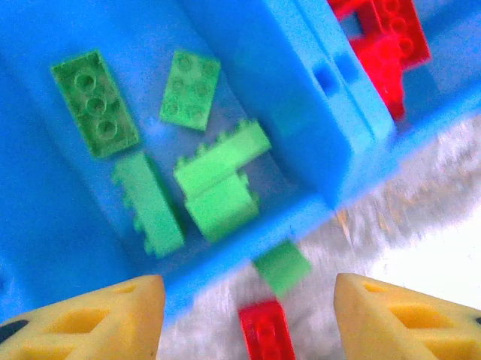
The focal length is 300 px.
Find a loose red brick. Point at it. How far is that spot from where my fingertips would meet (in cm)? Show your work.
Where the fingertips would meet: pixel (248, 291), depth ~ 9.3 cm
Loose red brick: pixel (267, 334), depth ~ 20.5 cm
Forward = object depth - fingertip depth = 20.5 - 9.3 = 11.2 cm
Right of the fingertips ~ 1.5 cm
Down from the fingertips ~ 7.3 cm
Distance = sqrt(forward**2 + right**2 + down**2) = sqrt(11.2**2 + 1.5**2 + 7.3**2) = 13.5 cm
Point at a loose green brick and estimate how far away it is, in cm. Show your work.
Location: (282, 266)
Edge pixels: (265, 280), (301, 252)
Size in pixels = sqrt((301 - 265)**2 + (280 - 252)**2) = 46 px
Actual size ~ 3.0 cm
Distance from the camera = focal length * actual size / size in pixels = 300 * 3.0 / 46 = 19.6 cm
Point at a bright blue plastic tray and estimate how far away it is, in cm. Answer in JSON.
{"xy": [301, 82], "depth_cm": 12.2}
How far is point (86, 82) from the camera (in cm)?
18.6
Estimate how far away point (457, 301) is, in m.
0.249
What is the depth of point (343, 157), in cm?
12.6
